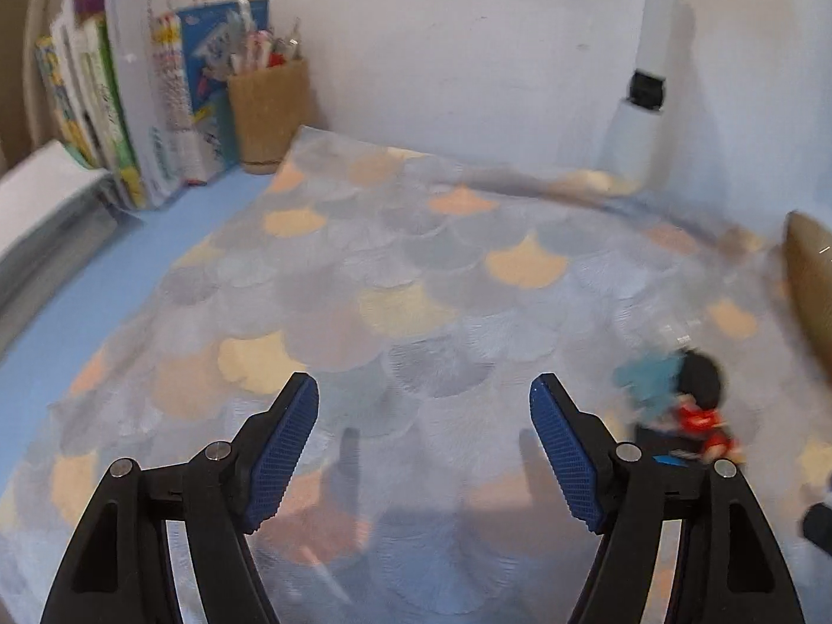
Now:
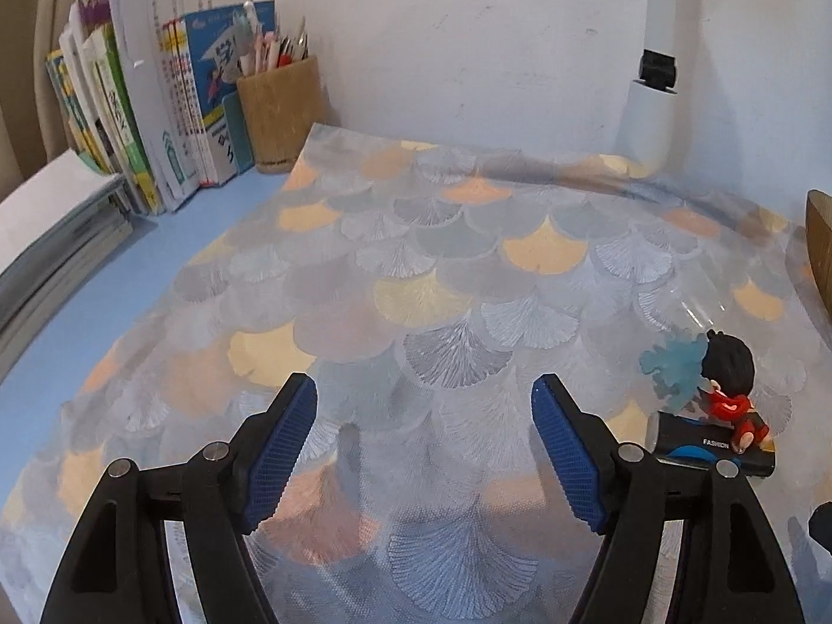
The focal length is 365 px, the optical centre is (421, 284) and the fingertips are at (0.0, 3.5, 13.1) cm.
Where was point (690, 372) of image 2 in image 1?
[662, 387]
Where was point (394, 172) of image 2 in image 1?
[381, 179]
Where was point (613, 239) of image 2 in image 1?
[593, 255]
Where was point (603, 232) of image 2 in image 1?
[584, 248]
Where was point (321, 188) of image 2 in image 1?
[307, 192]
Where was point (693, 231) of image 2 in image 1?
[672, 249]
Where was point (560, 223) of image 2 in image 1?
[543, 238]
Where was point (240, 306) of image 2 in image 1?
[229, 311]
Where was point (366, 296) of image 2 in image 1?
[353, 305]
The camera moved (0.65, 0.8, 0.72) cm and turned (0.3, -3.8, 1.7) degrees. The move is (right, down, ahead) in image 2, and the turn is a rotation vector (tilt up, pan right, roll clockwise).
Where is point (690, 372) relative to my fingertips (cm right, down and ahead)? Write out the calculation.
In image 1: (662, 387)
Lens distortion: too large to triangulate
Estimated depth ≈ 13.8 cm
Right of the camera ≈ 13.1 cm
Down from the camera ≈ 4.3 cm
From the fingertips = (right, down, depth) - fingertips = (13.1, 4.3, 13.8) - (0.0, 3.5, 13.1) = (13.1, 0.8, 0.7) cm
Between the fingers? no
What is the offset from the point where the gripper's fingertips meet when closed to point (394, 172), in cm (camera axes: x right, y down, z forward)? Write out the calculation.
In image 1: (381, 179)
Lens distortion: too large to triangulate
Estimated depth ≈ 33.0 cm
Right of the camera ≈ -2.5 cm
Down from the camera ≈ -10.5 cm
From the fingertips = (right, down, depth) - fingertips = (-2.5, -10.5, 33.0) - (0.0, 3.5, 13.1) = (-2.5, -14.0, 19.9) cm
Between the fingers? no
